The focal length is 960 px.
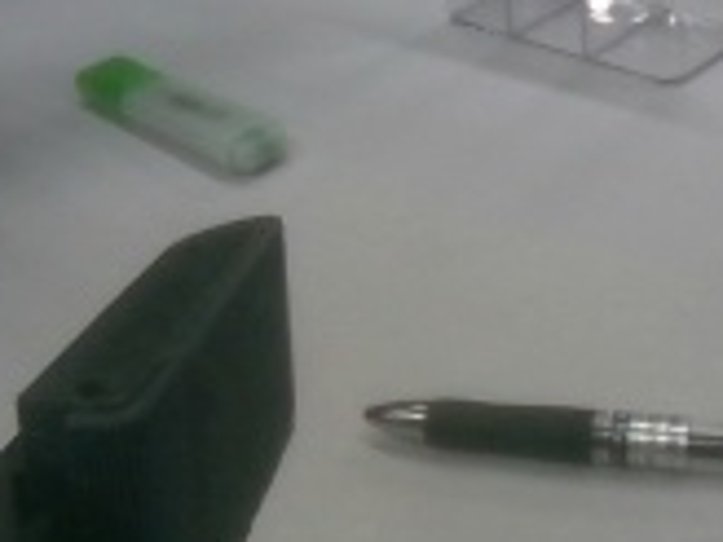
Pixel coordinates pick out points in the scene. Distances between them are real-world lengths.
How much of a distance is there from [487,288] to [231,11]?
0.864 ft

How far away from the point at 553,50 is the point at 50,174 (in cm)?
19.9

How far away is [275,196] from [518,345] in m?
0.12

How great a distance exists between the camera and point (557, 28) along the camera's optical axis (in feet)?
1.23

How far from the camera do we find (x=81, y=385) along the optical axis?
2.84 inches

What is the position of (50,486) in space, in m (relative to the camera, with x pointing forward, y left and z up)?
(0.071, 0.021, -0.015)

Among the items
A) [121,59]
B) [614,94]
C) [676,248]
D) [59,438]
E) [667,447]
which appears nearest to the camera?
[59,438]

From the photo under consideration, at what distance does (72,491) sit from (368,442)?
0.550 feet

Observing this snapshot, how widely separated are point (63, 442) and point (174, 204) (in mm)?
275

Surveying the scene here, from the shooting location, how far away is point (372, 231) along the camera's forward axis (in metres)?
0.30

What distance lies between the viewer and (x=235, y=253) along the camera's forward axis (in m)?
0.09

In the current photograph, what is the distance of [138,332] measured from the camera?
0.258 feet

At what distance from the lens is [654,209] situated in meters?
0.28

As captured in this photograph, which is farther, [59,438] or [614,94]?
[614,94]

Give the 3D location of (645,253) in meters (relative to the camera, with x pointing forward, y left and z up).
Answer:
(0.268, -0.082, 0.005)

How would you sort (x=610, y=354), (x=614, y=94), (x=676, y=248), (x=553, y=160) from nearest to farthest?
(x=610, y=354), (x=676, y=248), (x=553, y=160), (x=614, y=94)

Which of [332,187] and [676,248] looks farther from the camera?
[332,187]

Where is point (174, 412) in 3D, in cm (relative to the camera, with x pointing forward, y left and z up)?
(7.3, 1.3, -1.0)

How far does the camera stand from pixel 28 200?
36.0cm

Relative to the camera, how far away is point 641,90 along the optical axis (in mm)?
345

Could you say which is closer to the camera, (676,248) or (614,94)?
(676,248)

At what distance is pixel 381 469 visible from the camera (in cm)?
22.7

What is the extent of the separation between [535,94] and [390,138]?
59 mm
